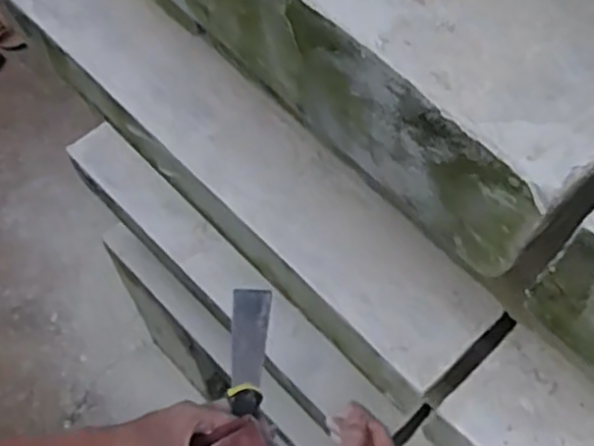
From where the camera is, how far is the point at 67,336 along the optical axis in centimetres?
164.5

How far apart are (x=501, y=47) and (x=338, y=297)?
0.284m

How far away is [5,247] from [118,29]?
4.251ft

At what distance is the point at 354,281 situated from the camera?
1.745 ft

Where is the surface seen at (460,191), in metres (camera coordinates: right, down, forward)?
(0.065, -0.012, 0.280)

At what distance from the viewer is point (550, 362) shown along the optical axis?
0.498 metres

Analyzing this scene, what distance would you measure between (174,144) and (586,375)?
359mm

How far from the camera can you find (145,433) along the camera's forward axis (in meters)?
0.565

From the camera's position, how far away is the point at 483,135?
0.253 metres

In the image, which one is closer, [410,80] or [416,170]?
[410,80]

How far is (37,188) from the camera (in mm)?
1843

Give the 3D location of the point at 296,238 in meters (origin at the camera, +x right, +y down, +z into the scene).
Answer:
(-0.001, 0.012, 0.546)

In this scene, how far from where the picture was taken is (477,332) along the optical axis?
50.9cm

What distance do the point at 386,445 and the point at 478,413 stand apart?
17.4 centimetres

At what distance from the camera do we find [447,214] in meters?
0.301

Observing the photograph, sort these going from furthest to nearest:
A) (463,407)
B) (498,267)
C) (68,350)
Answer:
1. (68,350)
2. (463,407)
3. (498,267)

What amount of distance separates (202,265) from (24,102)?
1338 millimetres

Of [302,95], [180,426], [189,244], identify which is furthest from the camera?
[189,244]

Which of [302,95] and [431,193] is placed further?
[302,95]

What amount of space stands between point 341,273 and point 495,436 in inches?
6.21

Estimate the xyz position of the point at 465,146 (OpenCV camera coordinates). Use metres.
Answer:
(0.062, -0.028, 0.261)

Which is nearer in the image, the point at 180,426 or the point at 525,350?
the point at 525,350

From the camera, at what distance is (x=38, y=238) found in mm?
1788
